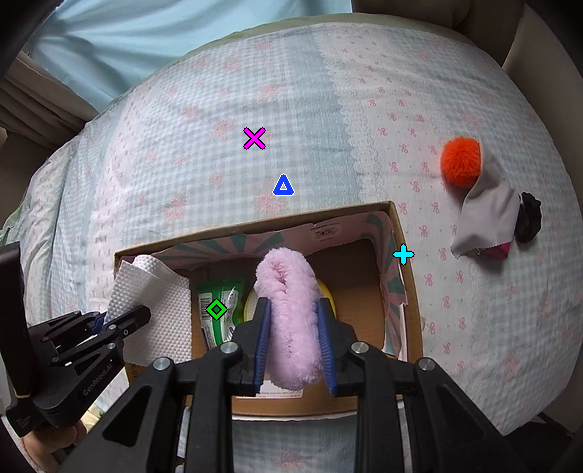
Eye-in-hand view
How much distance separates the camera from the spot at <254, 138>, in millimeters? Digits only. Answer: 316
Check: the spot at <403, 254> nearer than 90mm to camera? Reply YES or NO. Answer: NO.
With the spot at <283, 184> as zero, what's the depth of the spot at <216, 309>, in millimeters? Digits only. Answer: -51
